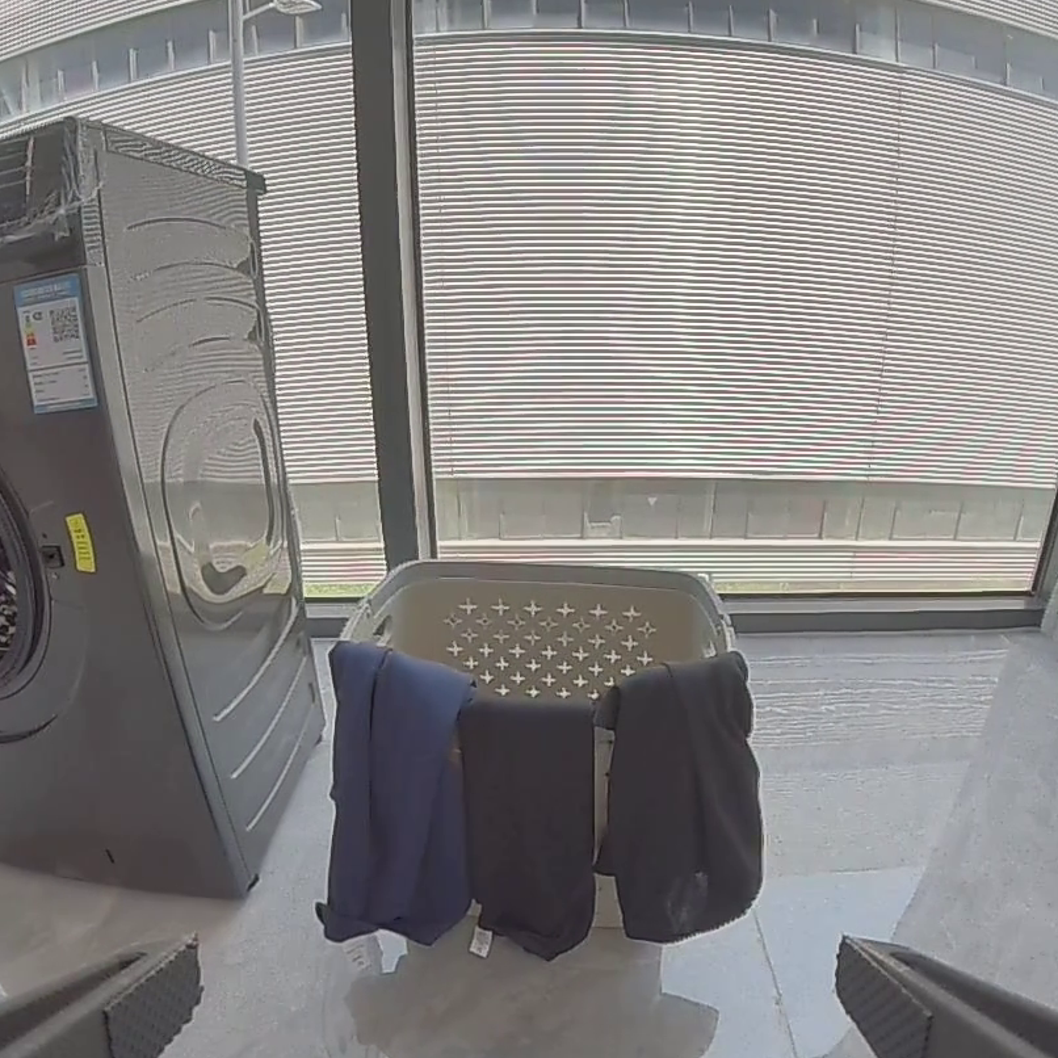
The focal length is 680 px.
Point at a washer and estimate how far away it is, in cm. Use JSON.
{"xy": [13, 523], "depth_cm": 56.4}
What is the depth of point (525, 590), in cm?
82.8
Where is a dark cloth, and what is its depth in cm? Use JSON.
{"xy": [687, 782], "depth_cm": 56.3}
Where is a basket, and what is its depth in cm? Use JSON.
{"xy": [529, 628], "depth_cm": 84.8}
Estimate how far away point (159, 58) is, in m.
0.972
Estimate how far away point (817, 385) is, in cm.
123.8
